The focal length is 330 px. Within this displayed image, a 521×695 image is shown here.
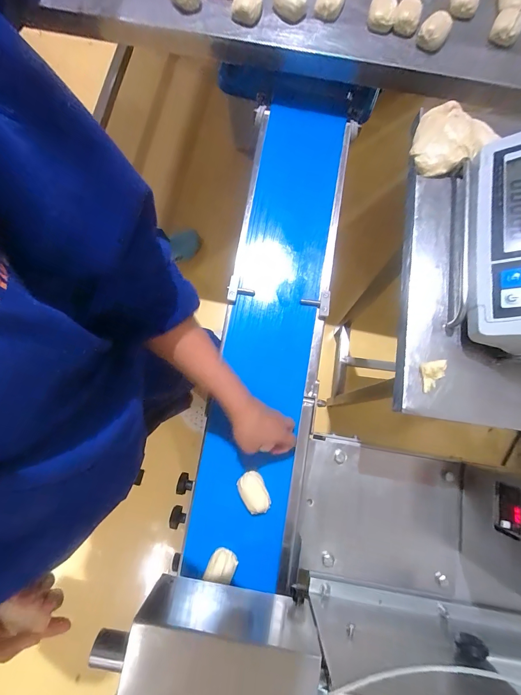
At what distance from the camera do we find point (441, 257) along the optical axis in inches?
16.11

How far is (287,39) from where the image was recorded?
1.842 feet

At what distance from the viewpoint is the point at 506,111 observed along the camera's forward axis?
1.825ft

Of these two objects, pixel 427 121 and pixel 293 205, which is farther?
pixel 293 205

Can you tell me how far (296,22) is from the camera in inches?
22.39

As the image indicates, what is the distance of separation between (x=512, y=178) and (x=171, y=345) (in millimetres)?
427

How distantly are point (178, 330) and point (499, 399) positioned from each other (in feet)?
1.219

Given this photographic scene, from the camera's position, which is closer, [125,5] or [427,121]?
[427,121]

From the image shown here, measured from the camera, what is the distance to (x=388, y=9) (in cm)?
54.6

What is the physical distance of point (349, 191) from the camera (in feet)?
5.656

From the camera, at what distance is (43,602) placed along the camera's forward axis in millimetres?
367

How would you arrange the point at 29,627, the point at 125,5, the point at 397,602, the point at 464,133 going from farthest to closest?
the point at 125,5, the point at 397,602, the point at 464,133, the point at 29,627

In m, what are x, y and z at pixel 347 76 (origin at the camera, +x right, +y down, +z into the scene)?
(0.155, -0.481, 0.584)

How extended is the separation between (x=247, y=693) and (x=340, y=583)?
248 millimetres

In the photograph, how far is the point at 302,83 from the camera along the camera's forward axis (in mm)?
649

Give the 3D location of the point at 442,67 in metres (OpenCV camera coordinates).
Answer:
(0.289, -0.444, 0.522)

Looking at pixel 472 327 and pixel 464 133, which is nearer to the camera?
pixel 472 327

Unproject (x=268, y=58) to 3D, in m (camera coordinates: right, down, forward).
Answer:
(0.015, -0.536, 0.612)

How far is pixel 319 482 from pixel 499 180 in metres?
0.498

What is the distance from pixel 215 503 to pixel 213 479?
1.48 inches

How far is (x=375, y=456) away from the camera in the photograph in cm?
57.6

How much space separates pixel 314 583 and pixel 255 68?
0.959 metres

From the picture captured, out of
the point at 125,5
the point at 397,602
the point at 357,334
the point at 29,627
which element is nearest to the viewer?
the point at 29,627
